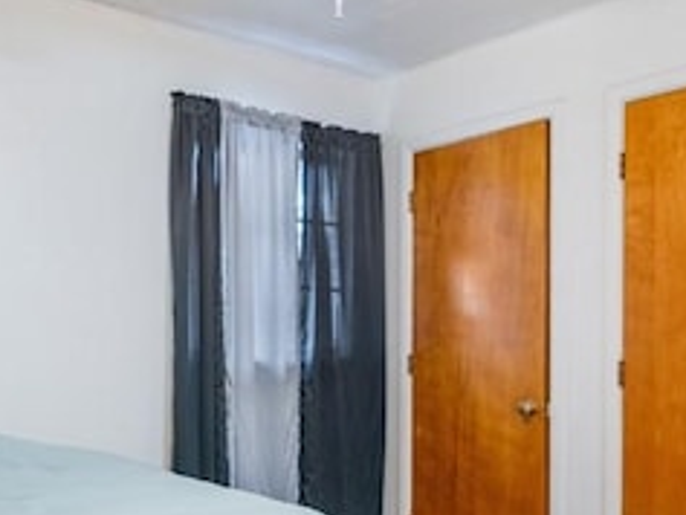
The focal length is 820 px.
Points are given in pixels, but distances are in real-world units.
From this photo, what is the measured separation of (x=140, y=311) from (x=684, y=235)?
196 centimetres

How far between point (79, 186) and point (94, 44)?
1.73ft

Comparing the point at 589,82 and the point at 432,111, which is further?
the point at 432,111

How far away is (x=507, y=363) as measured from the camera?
3.25 meters

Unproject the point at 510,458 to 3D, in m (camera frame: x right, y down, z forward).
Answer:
(0.68, 0.82, 3.21)

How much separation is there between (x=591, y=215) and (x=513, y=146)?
473 millimetres

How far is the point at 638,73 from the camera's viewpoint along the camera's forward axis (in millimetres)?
2923

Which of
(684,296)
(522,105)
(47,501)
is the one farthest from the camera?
(522,105)

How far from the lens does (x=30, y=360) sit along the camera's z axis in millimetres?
2837

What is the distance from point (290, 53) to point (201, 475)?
183 cm

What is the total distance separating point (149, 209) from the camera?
3.17 metres

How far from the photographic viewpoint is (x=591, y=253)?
9.88ft

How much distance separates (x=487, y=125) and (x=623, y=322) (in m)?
1.03

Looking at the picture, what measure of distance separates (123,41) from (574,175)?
69.3 inches

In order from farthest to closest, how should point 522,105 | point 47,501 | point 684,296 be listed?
point 522,105 > point 684,296 > point 47,501

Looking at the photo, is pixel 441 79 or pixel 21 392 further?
pixel 441 79

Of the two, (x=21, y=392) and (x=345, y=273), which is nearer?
(x=21, y=392)

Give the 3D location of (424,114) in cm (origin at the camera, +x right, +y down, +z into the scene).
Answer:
(36, -62, 375)

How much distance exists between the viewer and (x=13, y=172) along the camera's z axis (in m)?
2.87

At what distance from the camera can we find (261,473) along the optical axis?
3299 millimetres

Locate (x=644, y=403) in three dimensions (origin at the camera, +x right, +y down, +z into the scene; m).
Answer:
(1.04, 0.51, 2.77)

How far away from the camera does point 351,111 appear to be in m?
3.87

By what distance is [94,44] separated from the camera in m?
3.11
